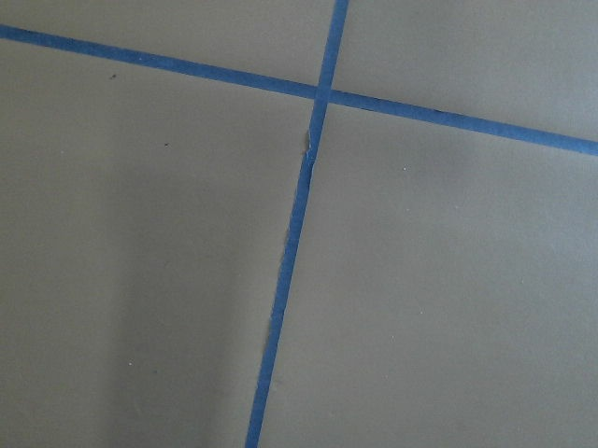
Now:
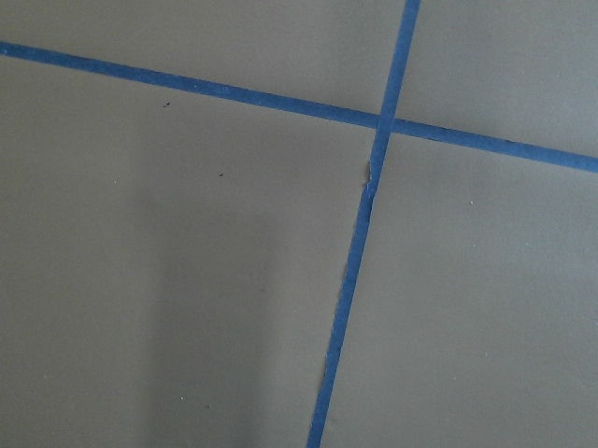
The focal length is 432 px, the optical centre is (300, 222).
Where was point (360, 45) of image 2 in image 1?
[297, 20]
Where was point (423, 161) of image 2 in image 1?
[359, 130]
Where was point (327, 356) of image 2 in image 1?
[271, 318]
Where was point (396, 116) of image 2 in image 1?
[333, 87]
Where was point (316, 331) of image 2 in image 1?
[260, 295]
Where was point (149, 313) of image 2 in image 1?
[97, 280]
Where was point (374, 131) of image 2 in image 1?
[312, 101]
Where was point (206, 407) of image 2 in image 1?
[155, 372]
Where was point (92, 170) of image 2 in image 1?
[40, 140]
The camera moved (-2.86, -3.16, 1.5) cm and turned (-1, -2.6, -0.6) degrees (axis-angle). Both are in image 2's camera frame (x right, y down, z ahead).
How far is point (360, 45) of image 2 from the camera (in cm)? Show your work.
Same point in image 1: (297, 20)
Lens distortion: small
Without the rotation = (297, 20) rotated by (1, 2.6, 0.6) degrees = (319, 11)
Disparity in x = 319 − 360 = -41 px
Pixels from centre = 319 − 300 = 19 px
Depth = (focal length × move right − pixels from centre × move ahead) / disparity = (432 × (-2.86) − 19 × 1.5) / (-41) = (-1235.52 − 28.5) / (-41) = -1264.02 / (-41) = 30.8 cm
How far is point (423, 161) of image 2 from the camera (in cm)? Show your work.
Same point in image 1: (359, 130)
Lens distortion: small
Without the rotation = (359, 130) rotated by (1, 2.6, 0.6) degrees = (380, 122)
Disparity in x = 380 − 423 = -43 px
Pixels from centre = 380 − 300 = 80 px
Depth = (focal length × move right − pixels from centre × move ahead) / disparity = (432 × (-2.86) − 80 × 1.5) / (-43) = (-1235.52 − 120) / (-43) = -1355.52 / (-43) = 31.5 cm
